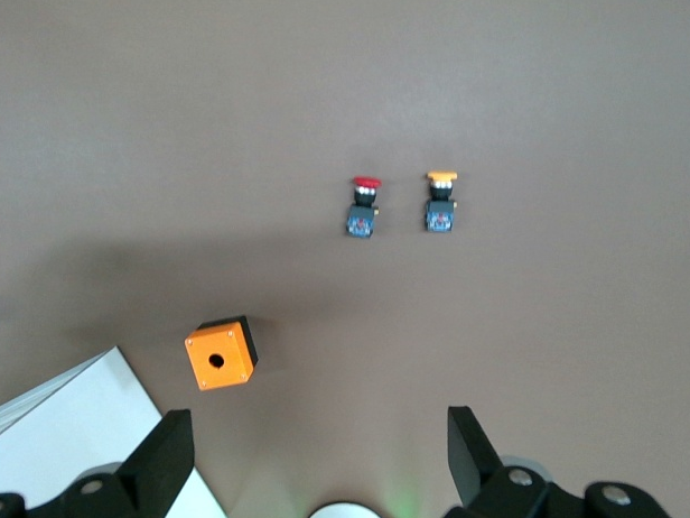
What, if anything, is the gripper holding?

The gripper is not holding anything.

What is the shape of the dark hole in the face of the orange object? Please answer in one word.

Round

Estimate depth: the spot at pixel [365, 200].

0.577 m or so.

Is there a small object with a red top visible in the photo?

Yes, a small object with a red top is visible.

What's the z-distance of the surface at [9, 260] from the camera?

0.645 m.

